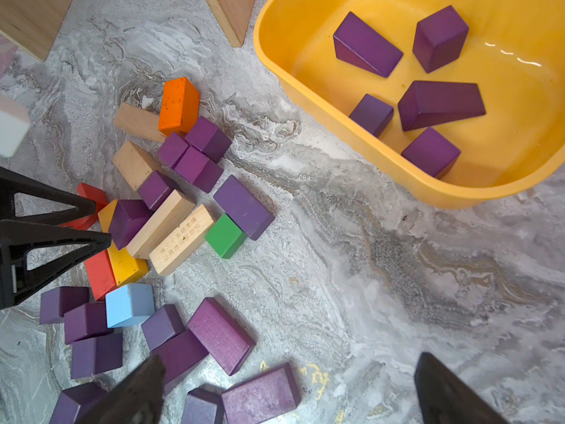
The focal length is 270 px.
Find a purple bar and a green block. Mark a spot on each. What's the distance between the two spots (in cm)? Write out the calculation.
Purple bar: pixel (244, 208), depth ~ 25.2 cm
Green block: pixel (226, 236), depth ~ 25.1 cm
Difference in the image plane ~ 3.0 cm
Depth difference = 25.2 - 25.1 = 0.1 cm
Total distance = sqrt(difference in the image plane**2 + depth difference**2) = sqrt(3.0**2 + 0.1**2) = 3.0 cm
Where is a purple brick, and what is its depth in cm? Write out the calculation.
Position in the image: (365, 49)
Edges: (337, 29), (392, 70)
Span in the image = sqrt((392 - 337)**2 + (70 - 29)**2) = 69 px
Physical span ~ 6.4 cm
Distance = focal length * physical span / span in the image = 270 * 6.4 / 69 = 25.0 cm
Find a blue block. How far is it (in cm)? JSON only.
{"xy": [131, 300], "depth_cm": 24.8}
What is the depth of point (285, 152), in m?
0.271
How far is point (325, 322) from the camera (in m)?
0.220
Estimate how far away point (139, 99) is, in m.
0.359
